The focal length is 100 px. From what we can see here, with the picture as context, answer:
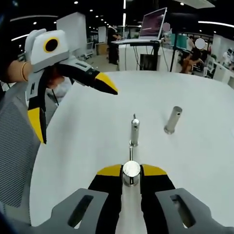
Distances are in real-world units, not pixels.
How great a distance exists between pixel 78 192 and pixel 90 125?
0.659ft

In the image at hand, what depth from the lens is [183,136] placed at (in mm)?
198

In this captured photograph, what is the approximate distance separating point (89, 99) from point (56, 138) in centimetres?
16.4

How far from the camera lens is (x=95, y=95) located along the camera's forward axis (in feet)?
1.127

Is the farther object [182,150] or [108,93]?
[108,93]

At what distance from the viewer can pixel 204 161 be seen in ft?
0.469

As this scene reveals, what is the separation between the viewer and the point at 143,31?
1.815 feet

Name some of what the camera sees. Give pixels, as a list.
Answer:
- grey mesh chair [8,146]

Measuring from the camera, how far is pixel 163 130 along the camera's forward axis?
21.7 cm

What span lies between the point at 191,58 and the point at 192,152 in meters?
2.310

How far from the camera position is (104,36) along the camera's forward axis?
3.658 m

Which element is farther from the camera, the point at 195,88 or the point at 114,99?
the point at 195,88

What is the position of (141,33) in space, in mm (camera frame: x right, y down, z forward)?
(172, -669, 607)

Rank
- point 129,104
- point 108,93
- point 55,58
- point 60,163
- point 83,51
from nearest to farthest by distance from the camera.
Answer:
point 55,58 < point 60,163 < point 129,104 < point 108,93 < point 83,51

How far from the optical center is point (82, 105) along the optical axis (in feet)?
1.023

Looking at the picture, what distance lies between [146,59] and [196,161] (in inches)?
89.69

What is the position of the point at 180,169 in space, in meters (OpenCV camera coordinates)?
(0.116, 0.097, 0.147)

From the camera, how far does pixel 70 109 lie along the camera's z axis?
301mm
